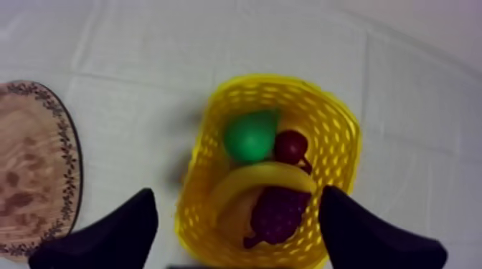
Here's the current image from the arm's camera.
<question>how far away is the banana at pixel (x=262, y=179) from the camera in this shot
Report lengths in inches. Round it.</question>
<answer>It's roughly 13in from the lens.</answer>
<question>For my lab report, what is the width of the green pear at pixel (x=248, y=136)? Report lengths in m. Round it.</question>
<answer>Close to 0.06m.</answer>
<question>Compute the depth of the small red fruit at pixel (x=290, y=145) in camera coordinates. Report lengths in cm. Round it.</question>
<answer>I'd say 34cm.</answer>
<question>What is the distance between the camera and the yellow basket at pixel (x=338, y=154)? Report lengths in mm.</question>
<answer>That's 337mm.</answer>
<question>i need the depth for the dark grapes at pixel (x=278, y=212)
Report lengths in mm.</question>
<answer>326mm or so.</answer>
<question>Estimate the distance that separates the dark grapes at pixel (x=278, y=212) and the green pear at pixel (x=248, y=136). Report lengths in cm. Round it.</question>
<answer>About 10cm apart.</answer>
